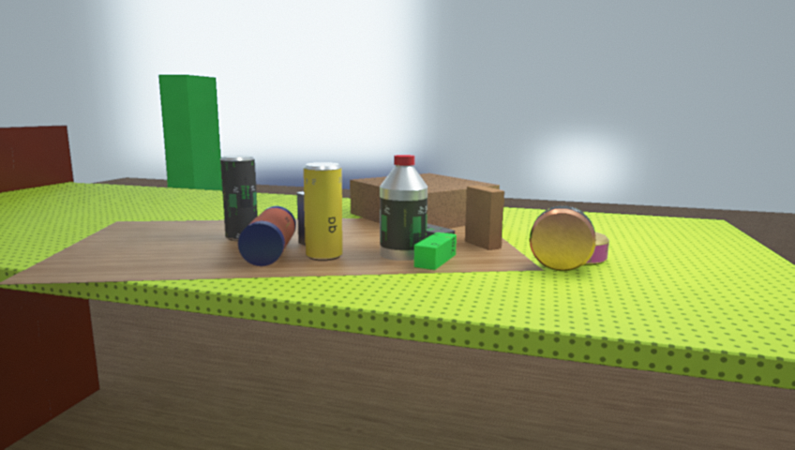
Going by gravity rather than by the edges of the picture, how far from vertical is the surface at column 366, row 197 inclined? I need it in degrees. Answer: 0 degrees
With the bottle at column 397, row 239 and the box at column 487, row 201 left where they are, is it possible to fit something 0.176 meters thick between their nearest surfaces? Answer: no
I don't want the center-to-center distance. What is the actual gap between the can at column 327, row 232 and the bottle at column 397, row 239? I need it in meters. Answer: 0.055 meters
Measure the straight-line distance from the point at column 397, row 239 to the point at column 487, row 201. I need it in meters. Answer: 0.158 meters
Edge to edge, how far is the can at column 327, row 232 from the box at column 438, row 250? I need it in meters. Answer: 0.111 meters
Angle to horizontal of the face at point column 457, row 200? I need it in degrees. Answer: 90 degrees
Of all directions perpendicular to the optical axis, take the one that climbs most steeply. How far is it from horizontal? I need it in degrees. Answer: 77 degrees
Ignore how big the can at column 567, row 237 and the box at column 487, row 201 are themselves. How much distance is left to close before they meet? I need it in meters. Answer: 0.076 meters
